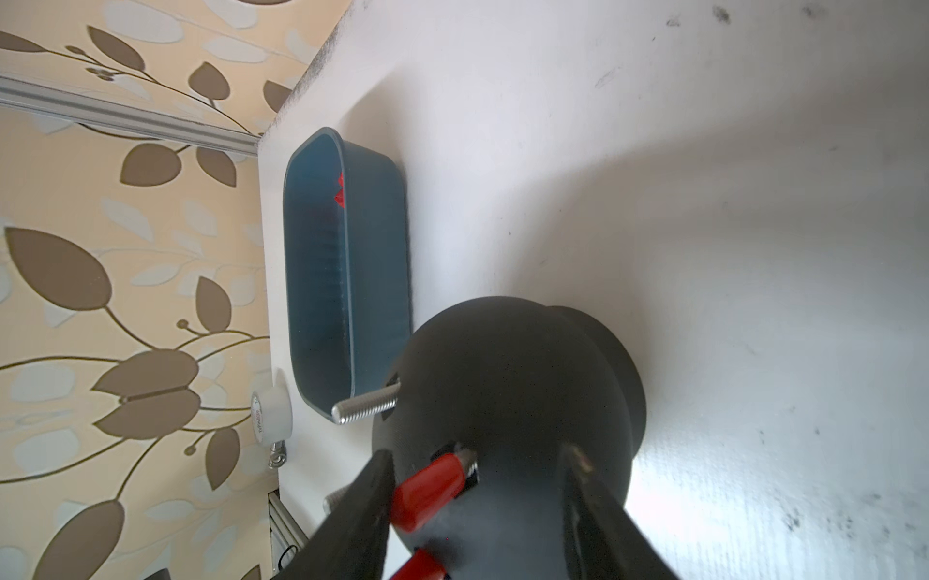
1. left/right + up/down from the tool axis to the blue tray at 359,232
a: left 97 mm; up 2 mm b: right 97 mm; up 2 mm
a
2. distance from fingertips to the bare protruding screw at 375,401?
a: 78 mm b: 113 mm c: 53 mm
c
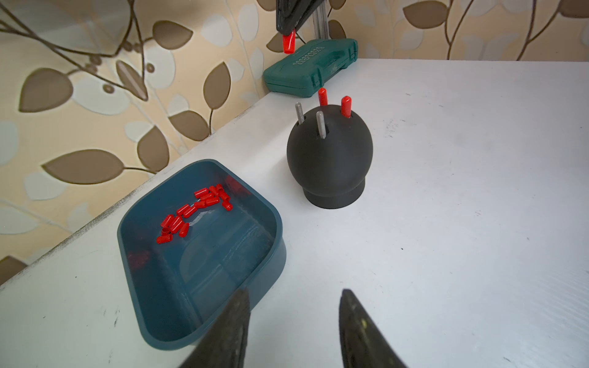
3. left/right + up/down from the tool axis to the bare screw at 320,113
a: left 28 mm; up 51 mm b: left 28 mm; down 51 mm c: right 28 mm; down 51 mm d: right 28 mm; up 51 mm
d
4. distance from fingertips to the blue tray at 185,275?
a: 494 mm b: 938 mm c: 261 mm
c
